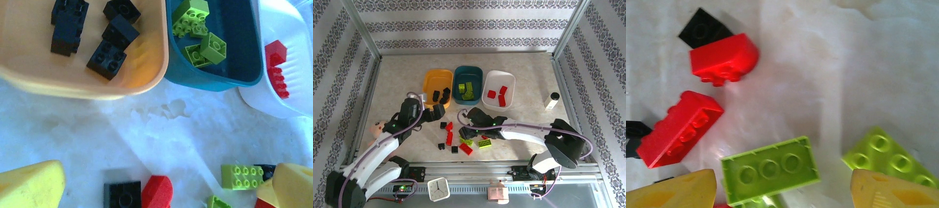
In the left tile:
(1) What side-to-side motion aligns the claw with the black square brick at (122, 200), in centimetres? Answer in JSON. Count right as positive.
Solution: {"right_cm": -4.3}
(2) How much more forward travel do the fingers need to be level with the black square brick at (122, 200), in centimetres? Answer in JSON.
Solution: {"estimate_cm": 6.3}
